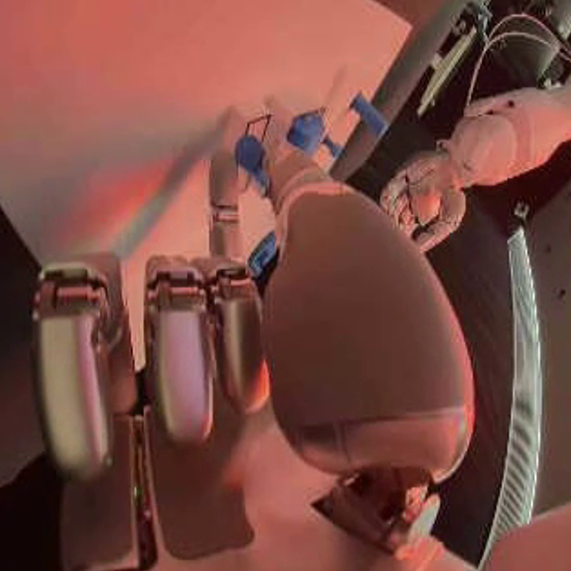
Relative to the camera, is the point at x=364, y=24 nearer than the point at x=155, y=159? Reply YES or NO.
NO
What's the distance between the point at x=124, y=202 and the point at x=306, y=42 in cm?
around 12.8 cm
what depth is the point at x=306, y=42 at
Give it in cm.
around 11.6 cm
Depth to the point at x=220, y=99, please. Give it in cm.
around 10.3 cm
